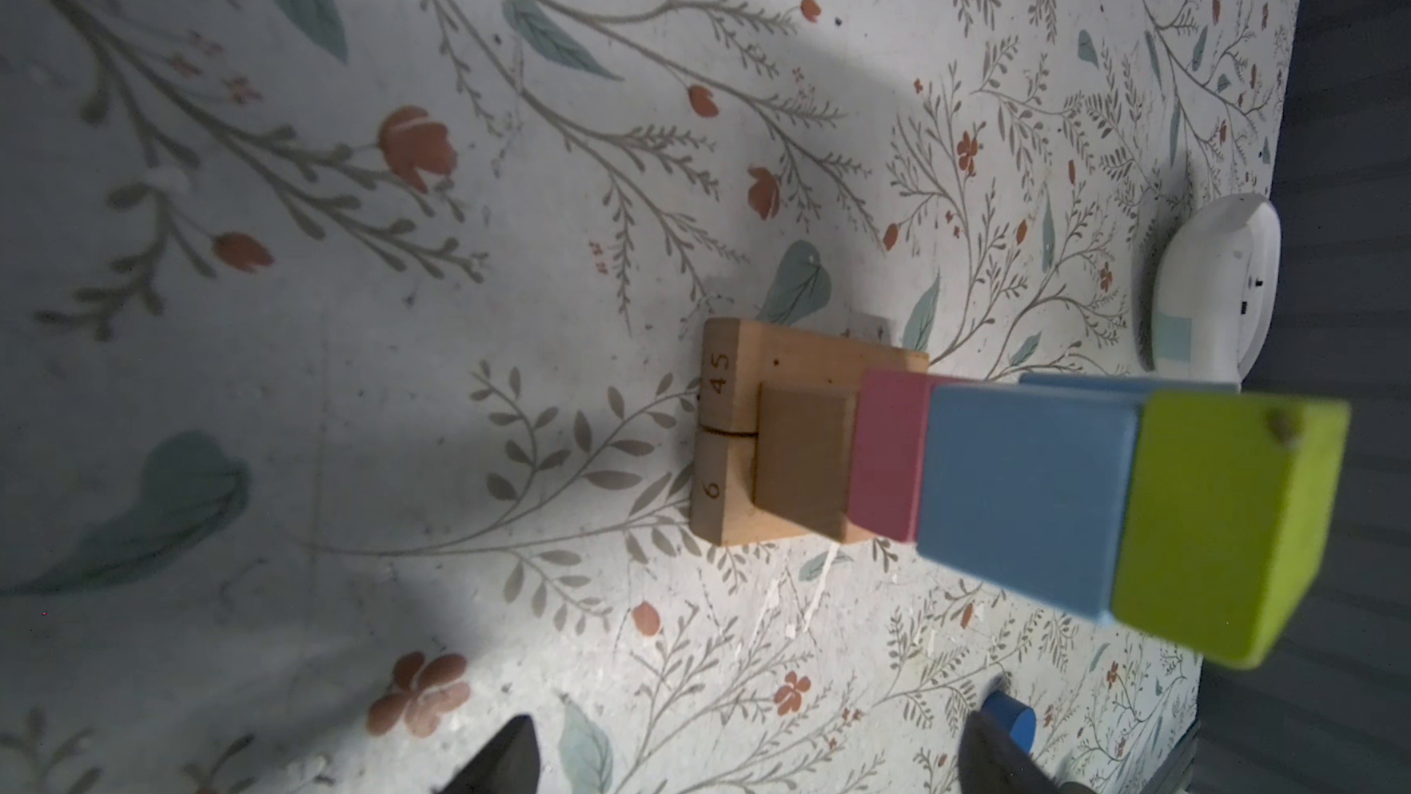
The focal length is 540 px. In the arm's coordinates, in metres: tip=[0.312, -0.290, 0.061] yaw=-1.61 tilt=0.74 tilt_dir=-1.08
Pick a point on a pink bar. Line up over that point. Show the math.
Pink bar: at (893, 392)
Where the gripper would land: (622, 644)
Offset right in the image ≈ 0.029 m
Offset up in the image ≈ 0.058 m
Image right, in the arm's axes = (cos(yaw), sin(yaw)) = (cos(-1.61), sin(-1.61)) = (-0.039, -0.999)
Image up, in the arm's axes = (-sin(yaw), cos(yaw)) = (0.999, -0.039)
Move = offset right * image right + offset up * image up = 0.029 * (-0.039, -0.999) + 0.058 * (0.999, -0.039) = (0.057, -0.031) m
New position = tip + move = (0.312, -0.290) + (0.057, -0.031) = (0.369, -0.321) m
Length of the move = sqrt(0.057^2 + (-0.031)^2) = 0.065 m
Lined up to begin with (within 0.02 m)? 0.065 >= 0.02, so no
